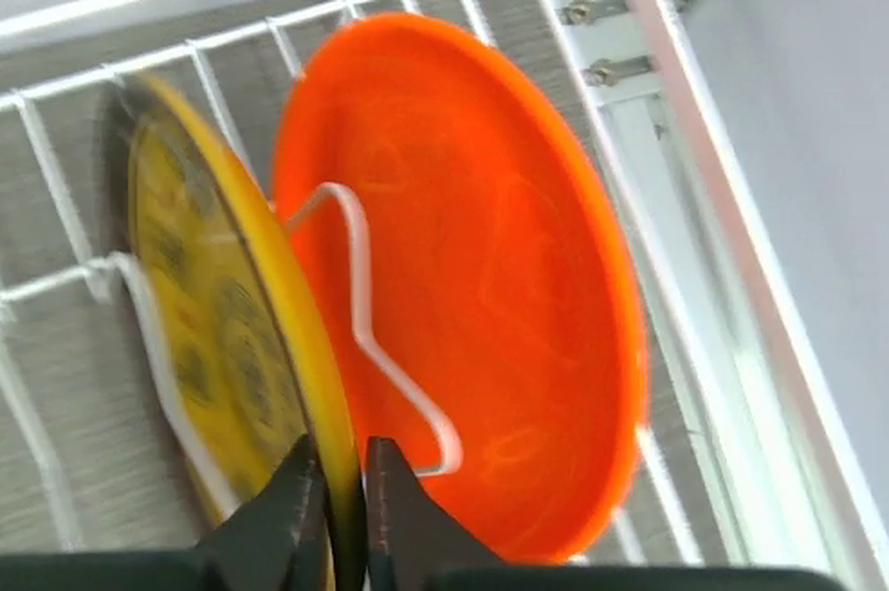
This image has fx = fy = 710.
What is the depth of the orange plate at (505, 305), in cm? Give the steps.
Real size ≈ 12.8 cm
Edges: (347, 27), (610, 514)
Size in pixels = √((610 - 347)² + (514 - 27)²) = 553 px
Distance from the camera = focal length × real size / size in pixels = 710 × 12.8 / 553 = 16.4 cm
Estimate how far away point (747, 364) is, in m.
0.32
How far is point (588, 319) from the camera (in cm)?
14.2
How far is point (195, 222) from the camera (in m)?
0.18
